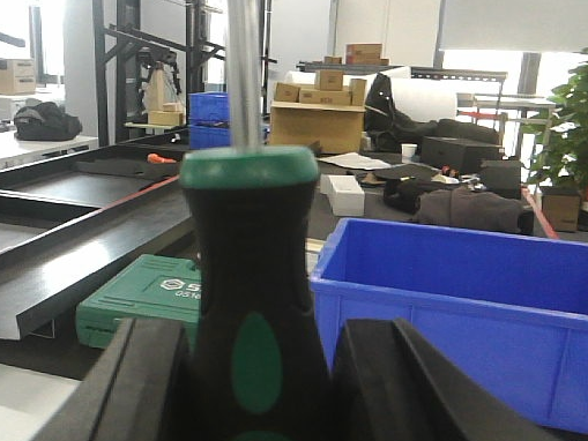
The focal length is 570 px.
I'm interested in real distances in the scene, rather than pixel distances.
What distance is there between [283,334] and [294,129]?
266.6 centimetres

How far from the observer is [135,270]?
3.450 feet

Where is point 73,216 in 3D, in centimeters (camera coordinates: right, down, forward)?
(-72.4, -1.3, 184.9)

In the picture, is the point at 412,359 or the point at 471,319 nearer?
the point at 412,359

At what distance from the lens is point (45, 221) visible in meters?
1.875

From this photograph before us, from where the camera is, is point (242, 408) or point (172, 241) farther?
point (172, 241)

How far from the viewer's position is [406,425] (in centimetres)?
8.4

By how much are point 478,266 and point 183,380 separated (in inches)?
40.54

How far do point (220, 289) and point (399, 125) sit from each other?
2894 mm

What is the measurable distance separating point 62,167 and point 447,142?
1726 mm

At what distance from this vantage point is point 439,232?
1.062m

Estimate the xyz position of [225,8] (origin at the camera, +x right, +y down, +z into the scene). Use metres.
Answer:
(-0.017, -0.052, 0.140)

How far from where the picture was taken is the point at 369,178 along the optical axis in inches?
87.76

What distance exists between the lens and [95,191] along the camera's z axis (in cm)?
228.4

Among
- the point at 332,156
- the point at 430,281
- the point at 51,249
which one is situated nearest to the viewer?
the point at 430,281

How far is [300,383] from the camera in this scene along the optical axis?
0.329 ft

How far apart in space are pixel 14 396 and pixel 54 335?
11.3cm

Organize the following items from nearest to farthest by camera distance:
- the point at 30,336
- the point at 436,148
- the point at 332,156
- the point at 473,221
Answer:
the point at 30,336 → the point at 473,221 → the point at 436,148 → the point at 332,156

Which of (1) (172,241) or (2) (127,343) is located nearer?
(2) (127,343)

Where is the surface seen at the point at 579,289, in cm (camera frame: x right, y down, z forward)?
(49.3, 11.9, 103.0)

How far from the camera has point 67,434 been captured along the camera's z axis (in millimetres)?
77

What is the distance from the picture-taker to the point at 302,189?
0.097m
